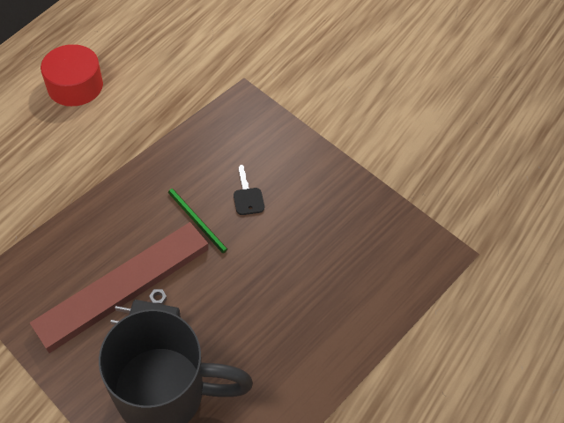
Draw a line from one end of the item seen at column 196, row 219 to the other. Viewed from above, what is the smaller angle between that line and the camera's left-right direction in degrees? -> 49
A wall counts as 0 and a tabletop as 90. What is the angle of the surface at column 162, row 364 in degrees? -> 90
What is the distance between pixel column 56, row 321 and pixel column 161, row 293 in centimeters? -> 9.0
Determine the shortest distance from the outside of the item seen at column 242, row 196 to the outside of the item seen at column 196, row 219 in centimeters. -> 3.2
